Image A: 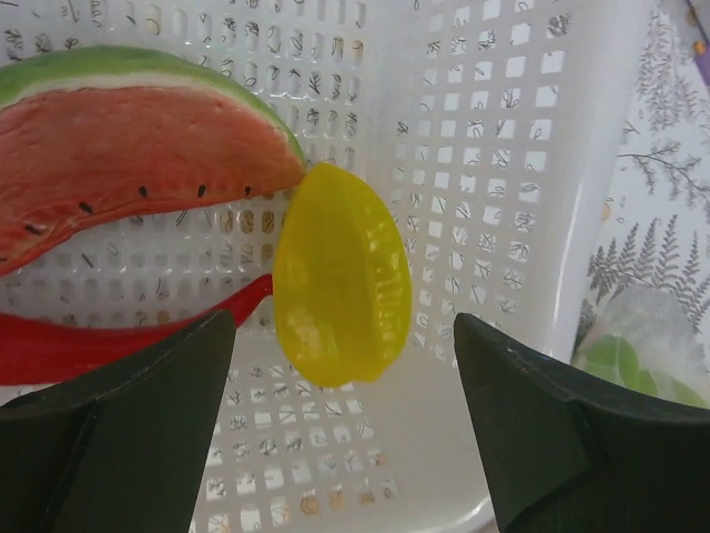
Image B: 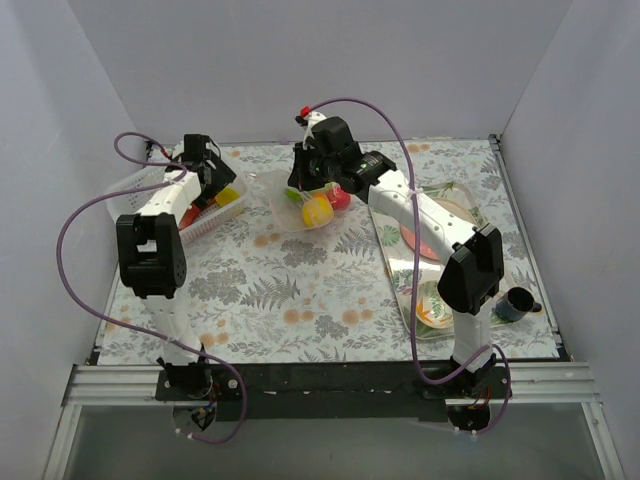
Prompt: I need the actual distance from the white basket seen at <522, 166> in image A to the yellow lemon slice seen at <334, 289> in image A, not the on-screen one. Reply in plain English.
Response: Straight-line distance, the white basket seen at <522, 166> in image A to the yellow lemon slice seen at <334, 289> in image A: 82 mm.

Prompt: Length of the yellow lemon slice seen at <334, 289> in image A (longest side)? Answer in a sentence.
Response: End to end, the yellow lemon slice seen at <334, 289> in image A spans about 93 mm.

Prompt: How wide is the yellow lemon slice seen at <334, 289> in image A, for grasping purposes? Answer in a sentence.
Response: The breadth of the yellow lemon slice seen at <334, 289> in image A is about 57 mm.

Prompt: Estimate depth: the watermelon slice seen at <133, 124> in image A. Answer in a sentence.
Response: The watermelon slice seen at <133, 124> in image A has a depth from the camera of 142 mm.

